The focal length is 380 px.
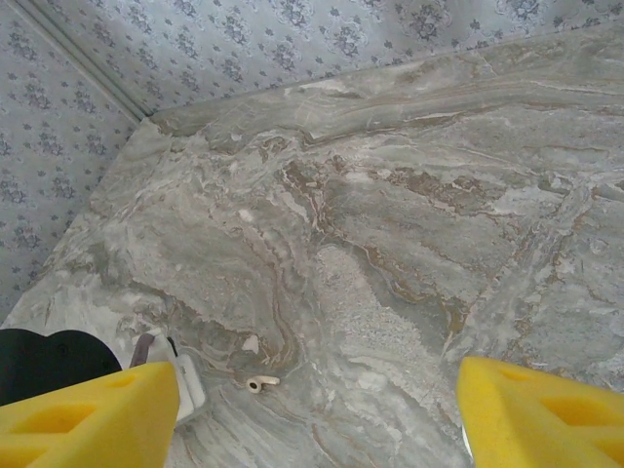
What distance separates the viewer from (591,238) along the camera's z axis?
0.30 meters

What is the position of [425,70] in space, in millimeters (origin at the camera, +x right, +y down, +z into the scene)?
(147, -214, 495)

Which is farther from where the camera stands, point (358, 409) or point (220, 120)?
point (220, 120)

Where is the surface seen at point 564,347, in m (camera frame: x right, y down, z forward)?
(0.177, 0.080, 0.266)

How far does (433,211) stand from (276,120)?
0.32 metres

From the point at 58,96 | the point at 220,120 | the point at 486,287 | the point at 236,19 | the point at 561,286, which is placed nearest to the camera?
the point at 561,286

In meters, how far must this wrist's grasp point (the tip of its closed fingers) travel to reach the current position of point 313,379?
0.26

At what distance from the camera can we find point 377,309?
1.135 ft

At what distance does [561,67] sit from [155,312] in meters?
0.54

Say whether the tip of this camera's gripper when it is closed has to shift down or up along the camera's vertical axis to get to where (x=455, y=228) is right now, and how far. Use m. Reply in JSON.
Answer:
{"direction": "up", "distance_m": 0.041}

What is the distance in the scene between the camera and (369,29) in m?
0.53

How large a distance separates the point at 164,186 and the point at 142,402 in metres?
0.61

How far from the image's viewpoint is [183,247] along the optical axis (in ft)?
1.72

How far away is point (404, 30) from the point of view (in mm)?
512

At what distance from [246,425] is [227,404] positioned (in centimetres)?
3.1

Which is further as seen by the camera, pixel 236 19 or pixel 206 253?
pixel 236 19

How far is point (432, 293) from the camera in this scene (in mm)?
331

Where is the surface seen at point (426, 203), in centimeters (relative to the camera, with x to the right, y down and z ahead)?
(11.4, -3.1, 38.4)

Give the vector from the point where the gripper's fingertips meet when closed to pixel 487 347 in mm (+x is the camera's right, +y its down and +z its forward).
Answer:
(132, 51, 195)

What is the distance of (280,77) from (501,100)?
382mm

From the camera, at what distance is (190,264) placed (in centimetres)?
49.9

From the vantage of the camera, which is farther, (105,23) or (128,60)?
(128,60)

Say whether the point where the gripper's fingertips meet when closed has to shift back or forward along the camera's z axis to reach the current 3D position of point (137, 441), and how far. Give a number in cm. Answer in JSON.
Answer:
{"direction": "back", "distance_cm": 1.8}

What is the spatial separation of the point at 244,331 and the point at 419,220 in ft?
0.70

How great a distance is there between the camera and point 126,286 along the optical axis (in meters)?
0.54

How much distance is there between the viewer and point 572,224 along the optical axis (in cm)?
30.8

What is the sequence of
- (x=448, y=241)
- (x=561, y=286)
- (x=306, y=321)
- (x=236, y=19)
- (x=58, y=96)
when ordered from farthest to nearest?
1. (x=58, y=96)
2. (x=236, y=19)
3. (x=306, y=321)
4. (x=448, y=241)
5. (x=561, y=286)
